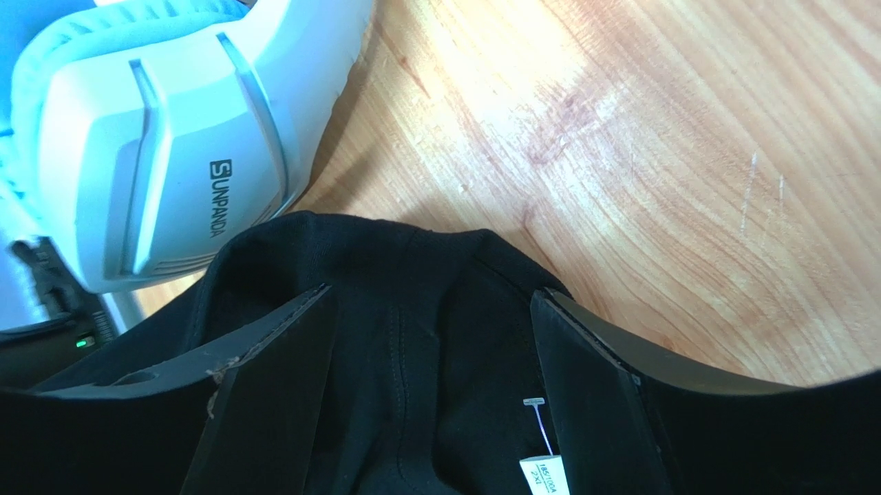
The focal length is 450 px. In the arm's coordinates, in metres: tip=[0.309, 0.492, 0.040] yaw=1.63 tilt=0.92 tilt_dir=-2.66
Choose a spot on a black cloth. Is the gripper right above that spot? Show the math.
Black cloth: at (427, 432)
Going straight down, the gripper lands at: (456, 288)
Gap right in the picture ≈ -0.013 m
Gap up in the picture ≈ -0.058 m
Picture right, in the arm's axes = (cos(yaw), sin(yaw)) = (cos(1.63), sin(1.63)) = (-0.059, 0.998)
Picture up, in the arm's axes = (-sin(yaw), cos(yaw)) = (-0.998, -0.059)
Move = gap right × picture right + gap up × picture up = -0.013 × (-0.059, 0.998) + (-0.058) × (-0.998, -0.059) = (0.059, -0.010) m
Target = tip + move = (0.309, 0.492) + (0.059, -0.010) = (0.368, 0.482) m
Length of the move = √(0.059² + (-0.010)²) = 0.060 m
Lined up (within 0.02 m)? 0.060 ≥ 0.02, so no
